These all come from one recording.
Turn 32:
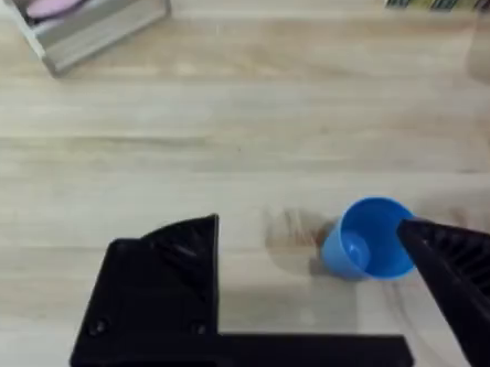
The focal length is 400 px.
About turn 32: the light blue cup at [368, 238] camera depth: 459 mm
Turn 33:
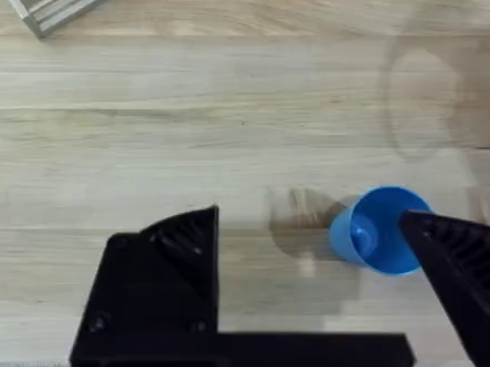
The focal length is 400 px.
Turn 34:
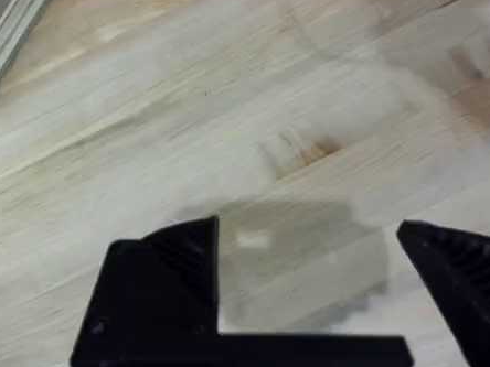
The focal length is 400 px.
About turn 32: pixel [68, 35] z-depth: 523 mm
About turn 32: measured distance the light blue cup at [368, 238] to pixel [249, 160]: 166 mm
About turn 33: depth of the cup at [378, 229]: 443 mm
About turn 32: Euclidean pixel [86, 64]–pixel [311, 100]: 310 mm
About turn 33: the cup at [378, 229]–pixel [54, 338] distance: 366 mm
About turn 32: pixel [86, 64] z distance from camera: 543 mm
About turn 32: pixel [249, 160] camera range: 502 mm
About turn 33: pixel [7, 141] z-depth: 456 mm
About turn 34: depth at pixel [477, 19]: 445 mm
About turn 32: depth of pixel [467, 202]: 497 mm
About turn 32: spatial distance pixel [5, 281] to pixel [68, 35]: 321 mm
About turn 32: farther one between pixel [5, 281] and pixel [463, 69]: Pixel [463, 69]
